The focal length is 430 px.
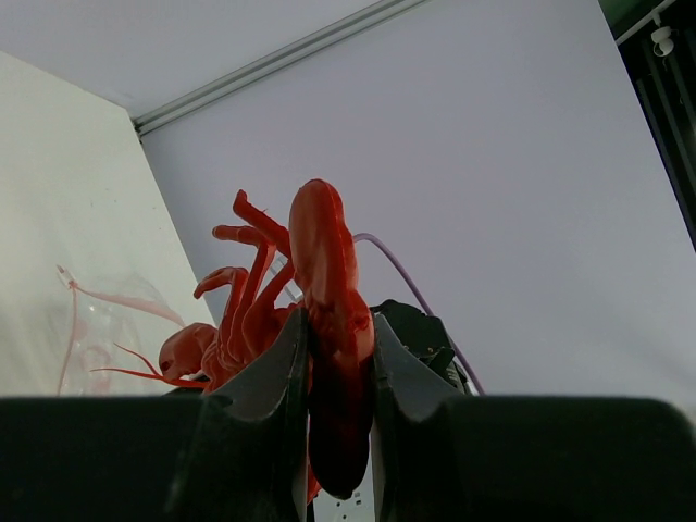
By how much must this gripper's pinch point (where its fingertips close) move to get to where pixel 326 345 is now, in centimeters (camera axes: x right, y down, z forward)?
(-0.4, 0.2, -3.6)

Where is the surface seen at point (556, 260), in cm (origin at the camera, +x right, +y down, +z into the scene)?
(42.1, -0.9, 85.9)

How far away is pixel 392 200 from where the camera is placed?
88.7 centimetres

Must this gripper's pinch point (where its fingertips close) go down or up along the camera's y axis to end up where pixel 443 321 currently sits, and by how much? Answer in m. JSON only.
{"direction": "down", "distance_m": 0.100}

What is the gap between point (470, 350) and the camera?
0.894 metres

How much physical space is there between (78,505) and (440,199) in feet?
2.900

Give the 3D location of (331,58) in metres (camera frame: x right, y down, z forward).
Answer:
(-0.039, -0.430, 0.877)

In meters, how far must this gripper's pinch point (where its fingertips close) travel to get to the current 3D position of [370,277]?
0.755

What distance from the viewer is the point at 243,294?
17.8 centimetres

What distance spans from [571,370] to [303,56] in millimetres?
859

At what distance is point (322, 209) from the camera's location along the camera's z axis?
121mm

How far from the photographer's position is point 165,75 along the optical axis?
790mm

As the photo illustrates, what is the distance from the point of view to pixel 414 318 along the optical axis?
35.4 cm

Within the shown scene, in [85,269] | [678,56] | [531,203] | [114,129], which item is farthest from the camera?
[678,56]

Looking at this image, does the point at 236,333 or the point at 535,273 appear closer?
the point at 236,333

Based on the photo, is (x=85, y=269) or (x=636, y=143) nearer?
(x=85, y=269)

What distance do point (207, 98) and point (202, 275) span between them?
15.07 inches

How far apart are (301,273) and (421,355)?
223 mm

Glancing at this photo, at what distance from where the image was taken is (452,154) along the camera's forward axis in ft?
2.835

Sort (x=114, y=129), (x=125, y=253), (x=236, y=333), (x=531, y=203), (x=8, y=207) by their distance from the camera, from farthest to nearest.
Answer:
1. (x=531, y=203)
2. (x=114, y=129)
3. (x=125, y=253)
4. (x=8, y=207)
5. (x=236, y=333)

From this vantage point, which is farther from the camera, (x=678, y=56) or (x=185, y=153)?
(x=678, y=56)

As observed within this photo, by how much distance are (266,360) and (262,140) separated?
87.9 centimetres

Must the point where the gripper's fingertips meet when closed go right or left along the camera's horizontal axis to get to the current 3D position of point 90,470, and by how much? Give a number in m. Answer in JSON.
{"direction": "left", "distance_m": 0.017}

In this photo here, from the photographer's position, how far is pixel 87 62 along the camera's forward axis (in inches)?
26.19

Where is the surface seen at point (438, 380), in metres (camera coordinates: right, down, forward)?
(0.018, 0.023, 0.086)

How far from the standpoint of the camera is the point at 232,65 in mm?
850

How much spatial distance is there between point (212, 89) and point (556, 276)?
0.815m
